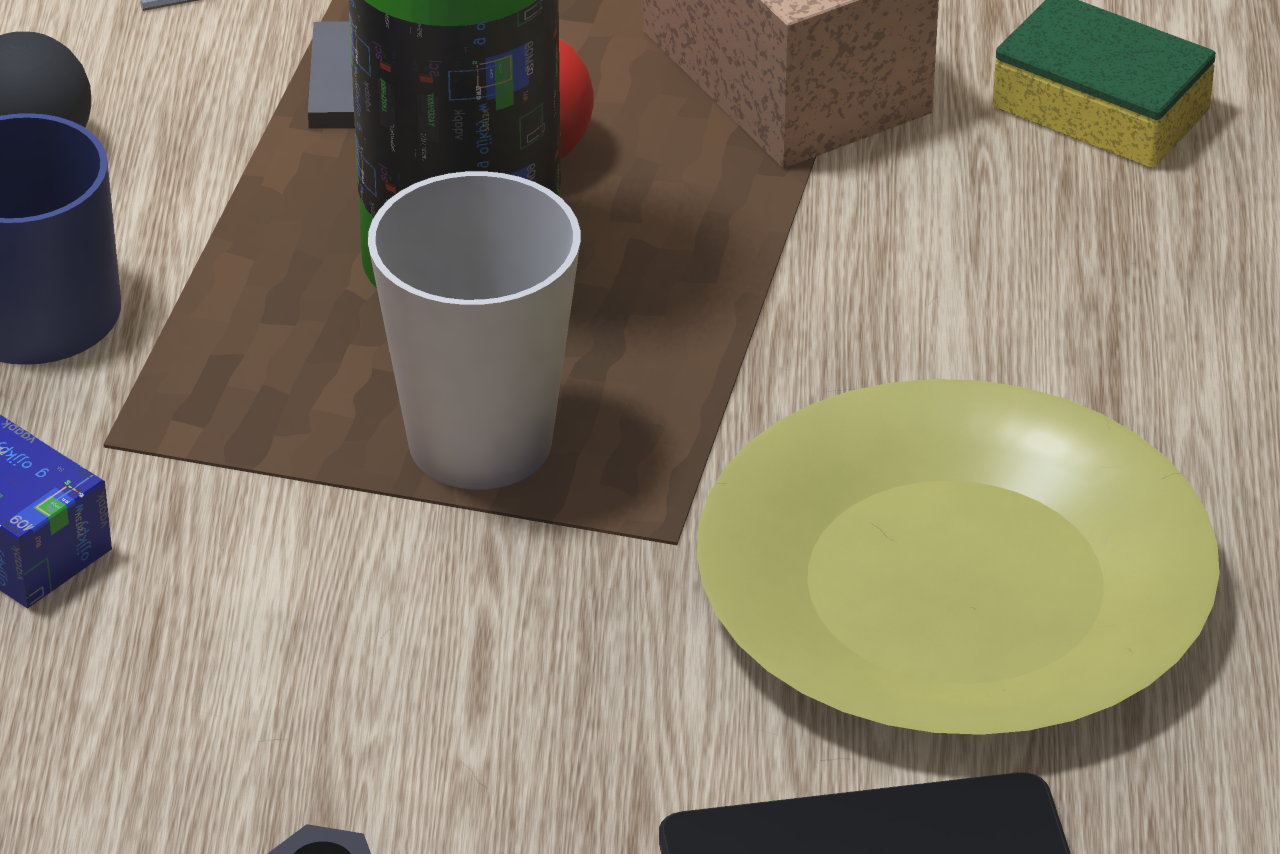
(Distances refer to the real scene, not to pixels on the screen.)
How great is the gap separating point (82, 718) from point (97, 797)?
44 mm

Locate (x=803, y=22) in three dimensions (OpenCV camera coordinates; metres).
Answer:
(0.072, -0.178, 1.941)

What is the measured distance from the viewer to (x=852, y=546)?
1.800 meters

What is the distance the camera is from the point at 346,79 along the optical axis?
2.025 metres

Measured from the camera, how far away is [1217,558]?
5.806 feet

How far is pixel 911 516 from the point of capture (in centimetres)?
181.3

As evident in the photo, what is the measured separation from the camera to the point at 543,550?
5.917 ft

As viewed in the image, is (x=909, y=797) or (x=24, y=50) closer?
(x=909, y=797)

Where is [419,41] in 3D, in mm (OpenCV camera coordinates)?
(-91, -158, 1817)

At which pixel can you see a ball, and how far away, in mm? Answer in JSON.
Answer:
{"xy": [42, 78], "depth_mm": 1955}

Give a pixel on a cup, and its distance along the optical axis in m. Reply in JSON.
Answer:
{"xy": [476, 350], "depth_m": 1.766}

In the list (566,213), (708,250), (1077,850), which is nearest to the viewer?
(1077,850)

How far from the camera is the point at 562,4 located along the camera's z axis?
208.5 centimetres

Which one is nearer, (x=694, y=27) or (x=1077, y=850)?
(x=1077, y=850)

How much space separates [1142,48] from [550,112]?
300mm

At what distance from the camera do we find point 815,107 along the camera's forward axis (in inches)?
77.85

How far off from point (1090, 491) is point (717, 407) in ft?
0.539

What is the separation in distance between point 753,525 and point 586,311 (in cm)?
16.6

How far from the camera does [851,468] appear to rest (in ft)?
5.996
